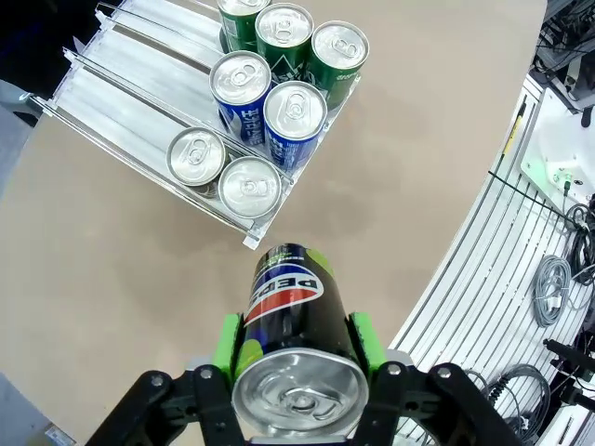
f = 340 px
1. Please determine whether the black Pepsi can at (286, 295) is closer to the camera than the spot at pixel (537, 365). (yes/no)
Yes
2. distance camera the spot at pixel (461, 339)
~0.557 m
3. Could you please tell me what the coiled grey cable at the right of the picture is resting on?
A white, slatted surface
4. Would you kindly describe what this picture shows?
A gripper with green fingertips holds a black Pepsi can above a tan surface, near a metal rack holding green, blue and other drink cans, with cables and a slatted surface off to the right.
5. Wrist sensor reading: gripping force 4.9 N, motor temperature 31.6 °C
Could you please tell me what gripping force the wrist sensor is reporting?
The reported gripping force is 4.9 N.
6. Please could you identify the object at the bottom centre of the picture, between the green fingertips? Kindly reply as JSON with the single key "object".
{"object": "Pepsi can"}
